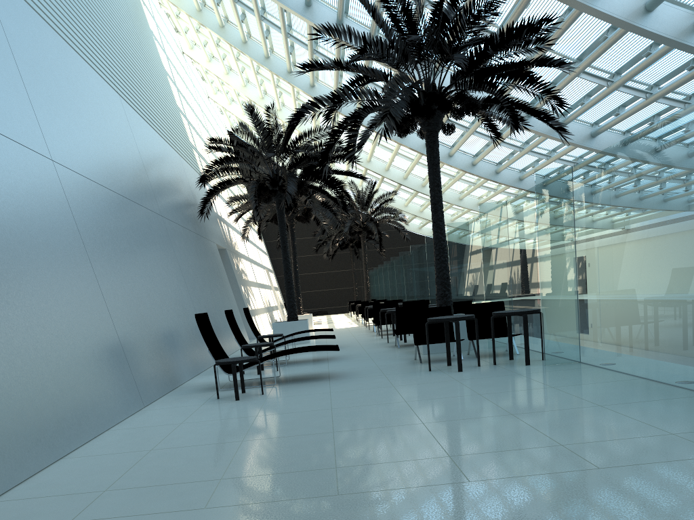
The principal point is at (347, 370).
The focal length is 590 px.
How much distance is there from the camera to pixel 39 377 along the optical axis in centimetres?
536

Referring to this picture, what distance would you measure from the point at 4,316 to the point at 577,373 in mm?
6253

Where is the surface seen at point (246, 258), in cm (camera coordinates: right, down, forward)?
(-441, -486, 2588)

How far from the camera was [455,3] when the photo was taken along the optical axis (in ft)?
34.5

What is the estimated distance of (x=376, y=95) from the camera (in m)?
10.9

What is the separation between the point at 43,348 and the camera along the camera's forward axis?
221 inches

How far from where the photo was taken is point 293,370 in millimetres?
10450

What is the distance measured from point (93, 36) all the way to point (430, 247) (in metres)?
9.27

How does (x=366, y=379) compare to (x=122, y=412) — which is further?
(x=366, y=379)

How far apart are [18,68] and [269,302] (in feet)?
74.6

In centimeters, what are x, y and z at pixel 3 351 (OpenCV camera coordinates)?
(-286, -16, 492)

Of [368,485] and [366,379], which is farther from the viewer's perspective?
[366,379]

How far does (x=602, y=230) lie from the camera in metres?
7.20

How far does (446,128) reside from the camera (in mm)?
11465

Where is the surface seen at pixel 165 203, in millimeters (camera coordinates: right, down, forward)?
(-4008, -3668, 13013)

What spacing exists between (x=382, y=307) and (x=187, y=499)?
14023mm

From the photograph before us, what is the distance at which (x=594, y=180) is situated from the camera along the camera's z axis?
7.30 metres

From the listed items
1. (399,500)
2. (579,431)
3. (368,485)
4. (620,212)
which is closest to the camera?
(399,500)

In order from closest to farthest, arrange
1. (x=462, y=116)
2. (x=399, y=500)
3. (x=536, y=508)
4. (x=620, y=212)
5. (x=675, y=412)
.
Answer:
(x=536, y=508) < (x=399, y=500) < (x=675, y=412) < (x=620, y=212) < (x=462, y=116)

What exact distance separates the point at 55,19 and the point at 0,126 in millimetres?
4543

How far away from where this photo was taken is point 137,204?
10.7 metres

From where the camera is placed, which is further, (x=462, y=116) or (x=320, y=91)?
(x=320, y=91)

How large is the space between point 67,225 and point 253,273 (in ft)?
64.7
